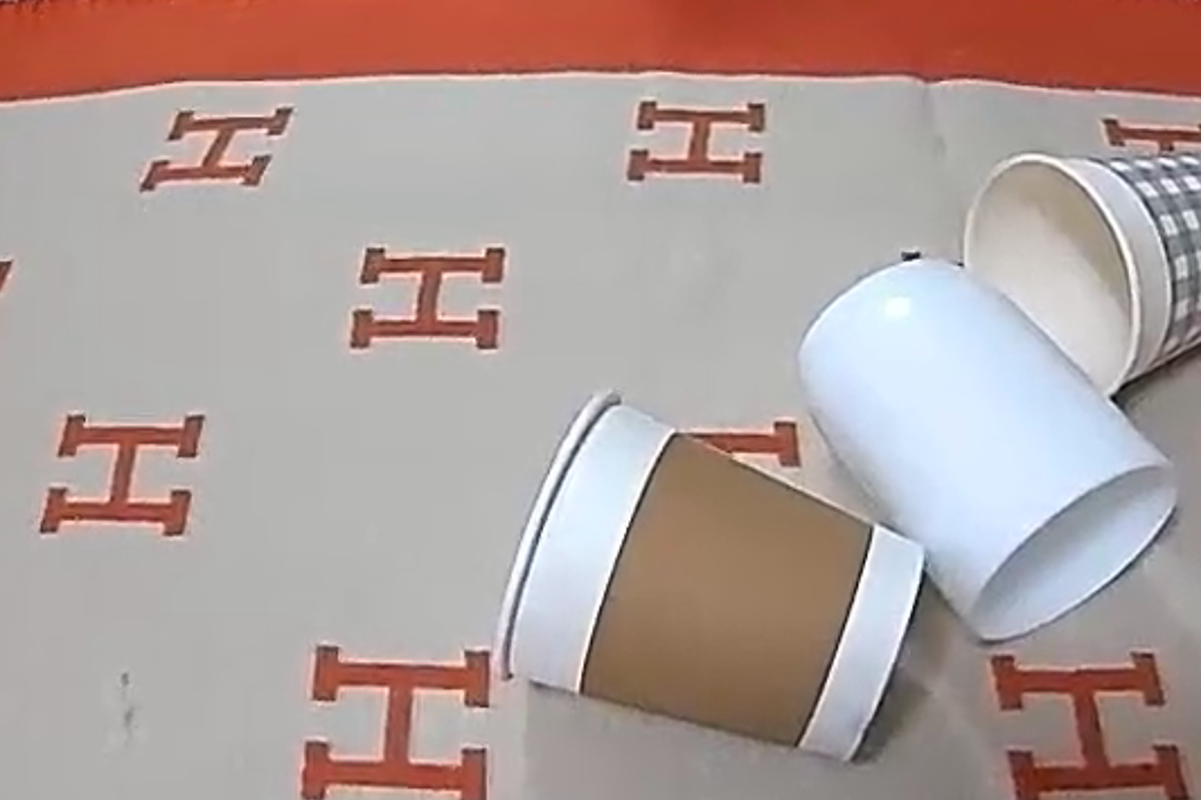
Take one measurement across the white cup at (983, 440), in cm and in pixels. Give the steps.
Actual size ≈ 10.4 cm
Edge pixels: (858, 282), (1100, 587)
Apparent size = √((1100 − 858)² + (587 − 282)²) = 389 px
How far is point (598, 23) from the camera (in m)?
0.528
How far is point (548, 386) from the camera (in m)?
0.409
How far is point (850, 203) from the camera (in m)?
0.459
